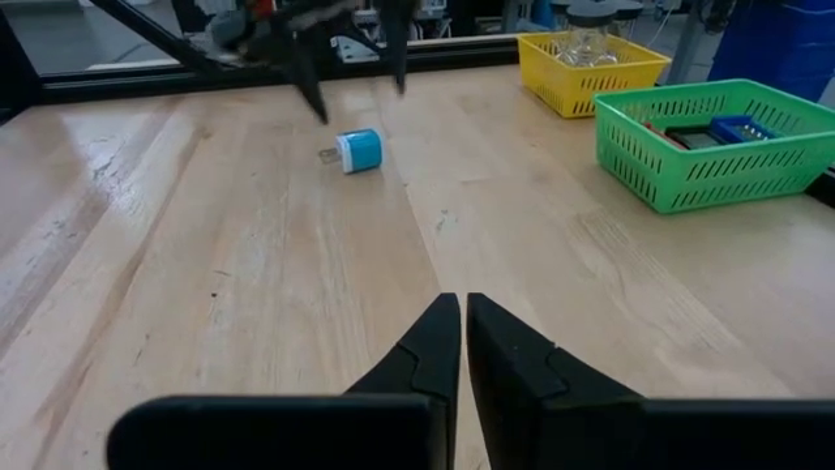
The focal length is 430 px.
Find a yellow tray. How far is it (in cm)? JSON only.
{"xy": [564, 84], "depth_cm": 43.6}
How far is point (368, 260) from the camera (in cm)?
27.6
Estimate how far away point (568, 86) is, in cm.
42.9
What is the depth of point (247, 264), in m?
0.28
